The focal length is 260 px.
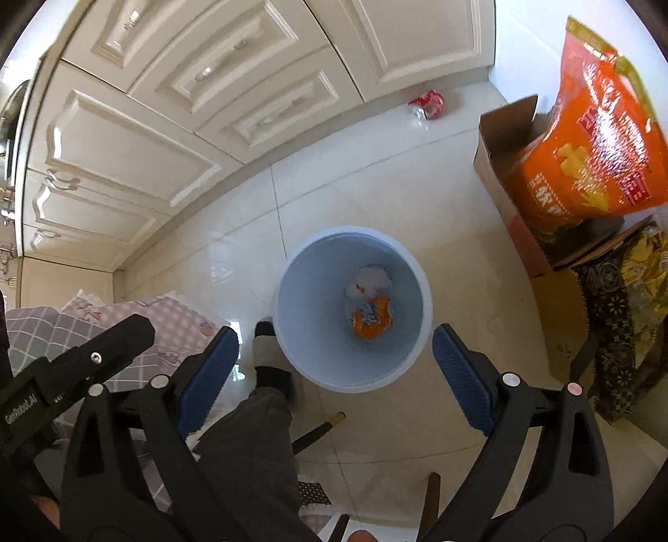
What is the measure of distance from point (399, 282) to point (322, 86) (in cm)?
50.0

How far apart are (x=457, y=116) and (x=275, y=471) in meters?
0.88

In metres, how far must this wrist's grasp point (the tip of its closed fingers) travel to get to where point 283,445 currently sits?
0.33

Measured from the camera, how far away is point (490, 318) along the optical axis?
50.7 centimetres

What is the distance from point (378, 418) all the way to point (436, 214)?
53.3cm

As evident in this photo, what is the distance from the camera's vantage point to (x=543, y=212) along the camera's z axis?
1.202ft

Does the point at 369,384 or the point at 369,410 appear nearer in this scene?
the point at 369,384

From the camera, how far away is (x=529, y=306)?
47.2 centimetres

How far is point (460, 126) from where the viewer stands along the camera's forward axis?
1.940ft

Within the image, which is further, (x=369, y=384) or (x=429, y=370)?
(x=429, y=370)

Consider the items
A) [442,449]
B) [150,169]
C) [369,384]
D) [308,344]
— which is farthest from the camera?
[150,169]

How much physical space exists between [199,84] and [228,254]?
563mm

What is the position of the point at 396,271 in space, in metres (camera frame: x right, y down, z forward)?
(0.129, 0.028, 0.538)

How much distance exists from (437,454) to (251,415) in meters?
0.49

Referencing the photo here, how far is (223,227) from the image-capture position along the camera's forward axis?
0.86 metres

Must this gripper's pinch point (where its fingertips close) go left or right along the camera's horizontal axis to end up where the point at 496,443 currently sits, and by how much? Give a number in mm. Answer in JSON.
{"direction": "right", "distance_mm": 39}

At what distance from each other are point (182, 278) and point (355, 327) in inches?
30.16

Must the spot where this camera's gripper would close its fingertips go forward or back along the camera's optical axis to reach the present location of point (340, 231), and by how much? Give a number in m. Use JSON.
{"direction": "forward", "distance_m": 0.258}

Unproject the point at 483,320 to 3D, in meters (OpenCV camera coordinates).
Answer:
(0.339, 0.144, 0.513)

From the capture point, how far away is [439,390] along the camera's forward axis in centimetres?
51.9

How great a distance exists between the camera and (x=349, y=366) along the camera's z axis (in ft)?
1.42

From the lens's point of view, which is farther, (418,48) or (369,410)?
(369,410)

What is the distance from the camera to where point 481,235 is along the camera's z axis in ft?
1.78

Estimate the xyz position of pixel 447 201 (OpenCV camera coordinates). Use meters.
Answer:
(0.275, -0.139, 0.586)

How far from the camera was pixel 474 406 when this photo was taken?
69 mm

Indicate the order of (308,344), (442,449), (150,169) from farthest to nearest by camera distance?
(150,169) → (442,449) → (308,344)

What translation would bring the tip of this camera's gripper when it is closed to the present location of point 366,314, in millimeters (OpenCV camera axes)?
(68, 91, 437)
